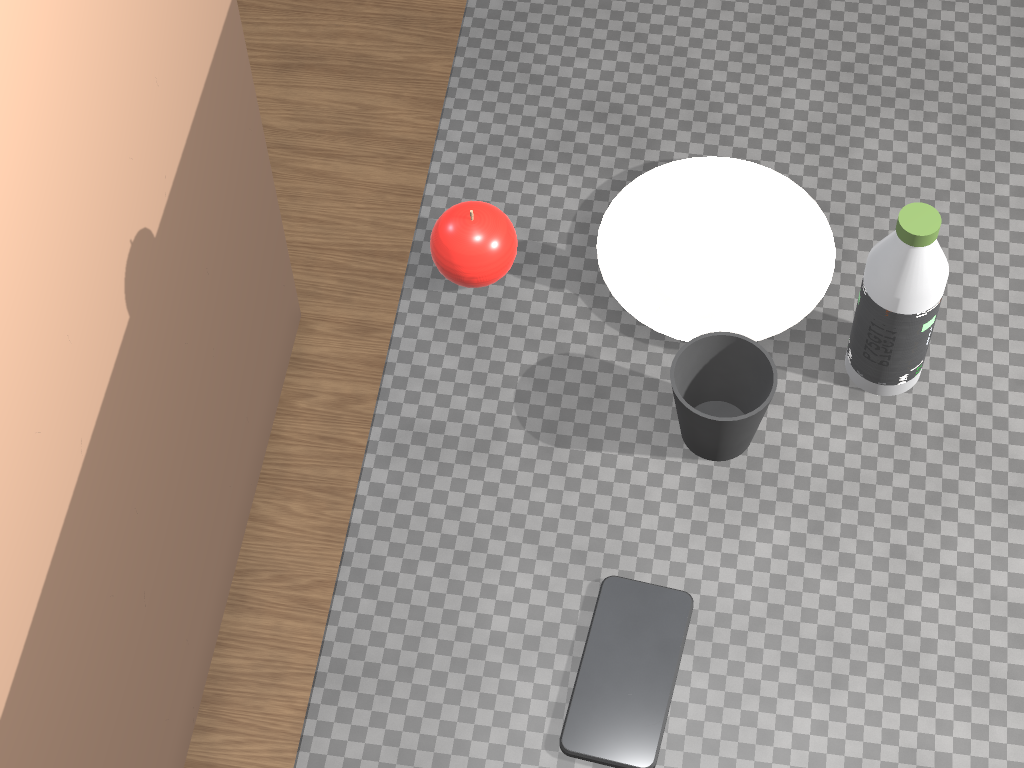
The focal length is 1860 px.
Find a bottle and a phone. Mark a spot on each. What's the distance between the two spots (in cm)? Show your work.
Bottle: at (898, 304), depth: about 134.6 cm
Phone: at (627, 674), depth: about 131.3 cm
Offset in the image plane: about 32.9 cm
Depth offset = 134.6 - 131.3 = 3.3 cm
Total distance = sqrt(offset in the image plane^2 + depth offset^2) = sqrt(32.9^2 + 3.3^2) = 33.1 cm
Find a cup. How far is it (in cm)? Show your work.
Position in the image: (721, 390)
Edge pixels: (688, 447), (744, 336)
Span in the image = sqrt((744 - 688)^2 + (447 - 336)^2) = 124 px
True span: about 9.4 cm
Distance = focal length * true span / span in the image = 1860 * 9.4 / 124 = 141.0 cm
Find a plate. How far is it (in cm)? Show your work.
Position in the image: (716, 249)
Edge pixels: (597, 250), (834, 247)
Span in the image = sqrt((834 - 597)^2 + (250 - 247)^2) = 237 px
True span: about 19.2 cm
Distance = focal length * true span / span in the image = 1860 * 19.2 / 237 = 150.7 cm
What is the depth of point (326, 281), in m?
2.441
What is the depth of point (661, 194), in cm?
154.7
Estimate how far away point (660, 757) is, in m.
1.287
